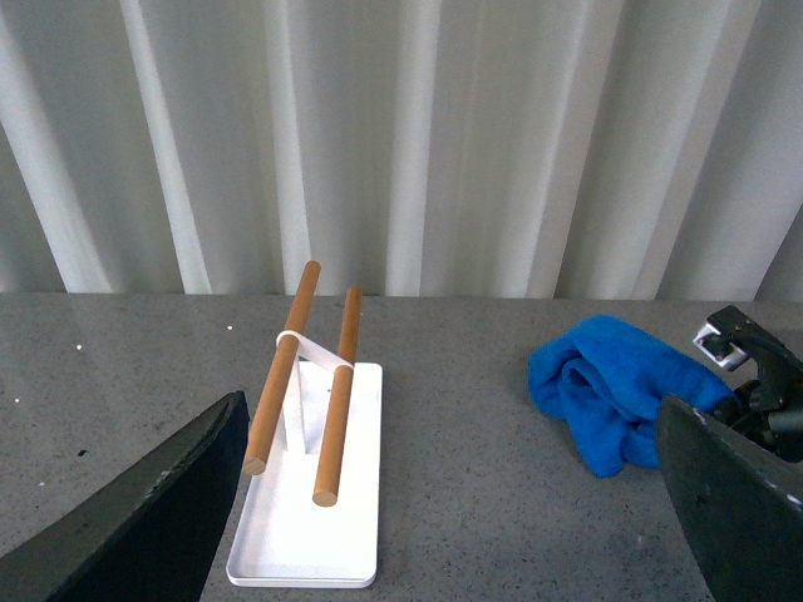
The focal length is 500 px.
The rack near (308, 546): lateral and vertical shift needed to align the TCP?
About 7.9 centimetres to the left and 27.5 centimetres down.
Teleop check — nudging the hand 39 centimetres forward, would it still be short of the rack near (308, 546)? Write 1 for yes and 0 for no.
0
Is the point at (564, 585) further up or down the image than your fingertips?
In the image, the point at (564, 585) appears further down.
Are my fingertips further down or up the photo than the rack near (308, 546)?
The fingertips are further up in the photo.
